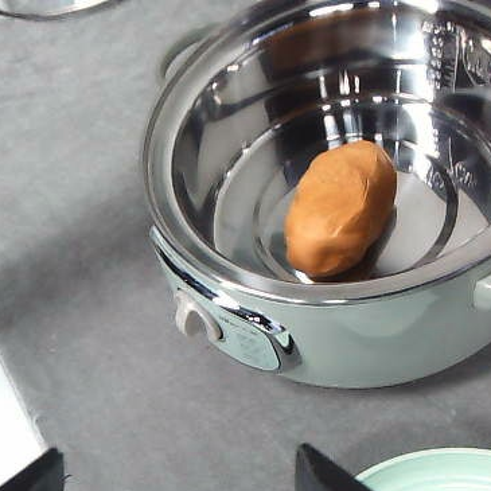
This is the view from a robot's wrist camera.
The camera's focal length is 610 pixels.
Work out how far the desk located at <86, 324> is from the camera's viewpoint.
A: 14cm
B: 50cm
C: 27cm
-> B
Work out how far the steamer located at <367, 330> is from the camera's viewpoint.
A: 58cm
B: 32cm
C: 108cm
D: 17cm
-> B
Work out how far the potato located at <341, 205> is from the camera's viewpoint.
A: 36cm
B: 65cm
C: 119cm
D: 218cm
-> A
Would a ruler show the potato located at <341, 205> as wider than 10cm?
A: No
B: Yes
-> A
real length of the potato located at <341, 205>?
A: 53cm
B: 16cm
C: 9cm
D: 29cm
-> C
